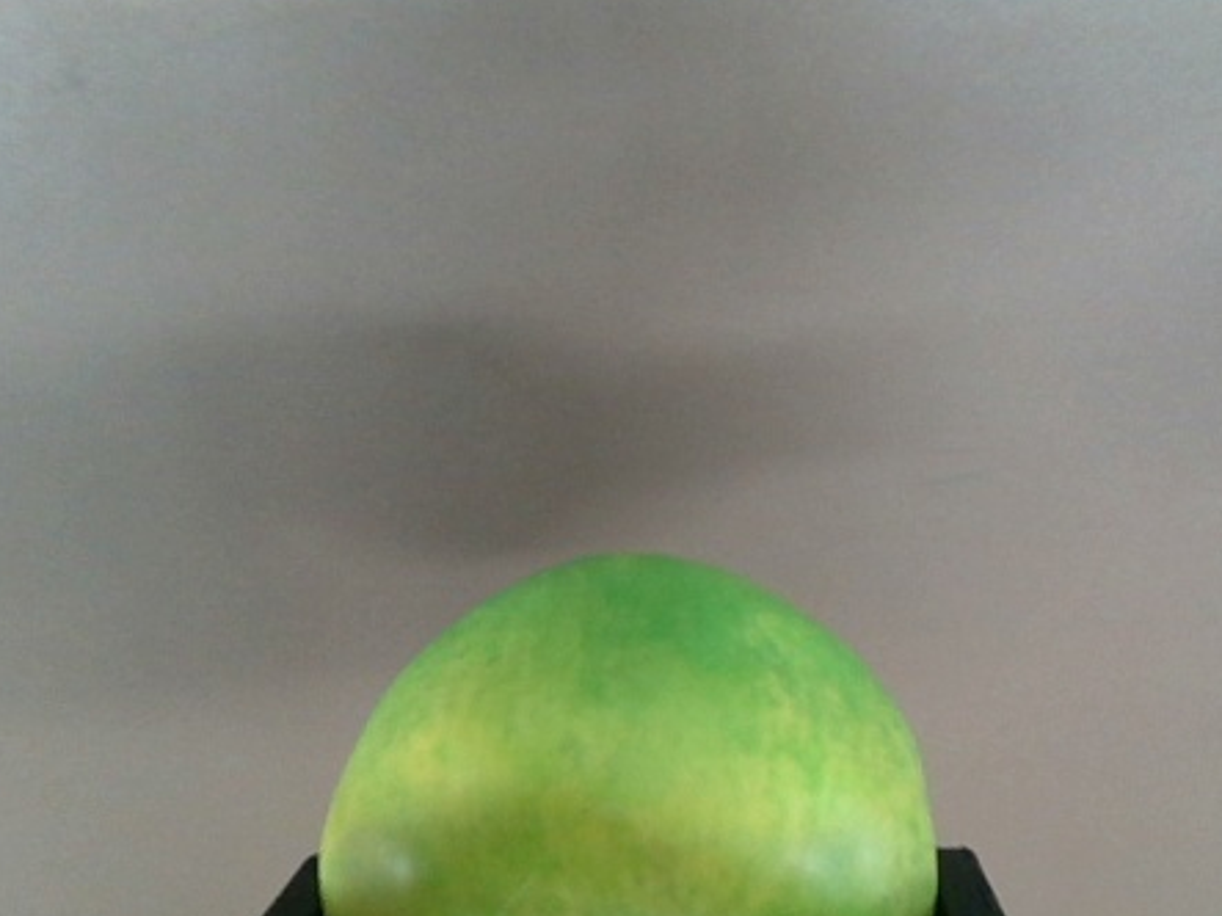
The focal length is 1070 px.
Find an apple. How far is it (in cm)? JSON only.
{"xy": [630, 875], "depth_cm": 11.5}
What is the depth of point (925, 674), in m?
0.382
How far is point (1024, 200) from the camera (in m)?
0.303
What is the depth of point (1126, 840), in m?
0.413
